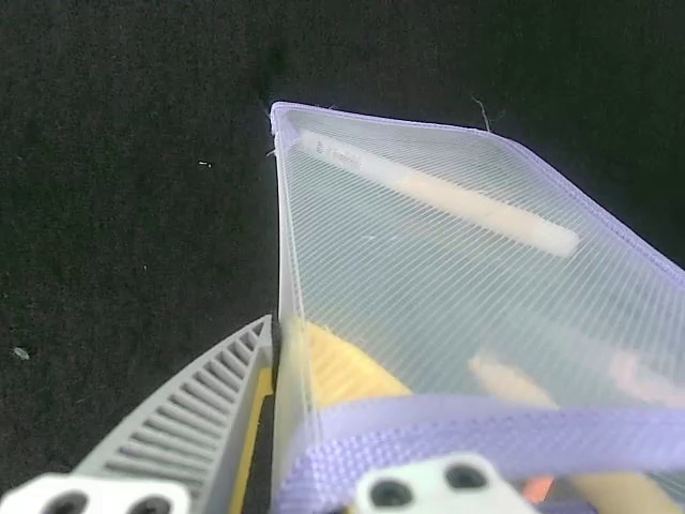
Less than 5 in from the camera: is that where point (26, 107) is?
no
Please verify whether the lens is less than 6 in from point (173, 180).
no
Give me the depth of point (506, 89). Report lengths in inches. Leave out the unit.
10.0
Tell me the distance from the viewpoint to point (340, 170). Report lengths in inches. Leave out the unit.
9.1
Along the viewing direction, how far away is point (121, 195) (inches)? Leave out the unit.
9.6
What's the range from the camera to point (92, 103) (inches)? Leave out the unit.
9.3
